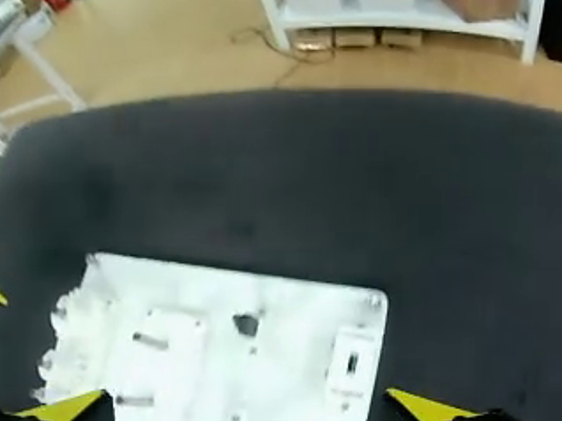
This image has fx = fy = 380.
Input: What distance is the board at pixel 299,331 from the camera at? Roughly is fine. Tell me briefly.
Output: 0.27 metres.
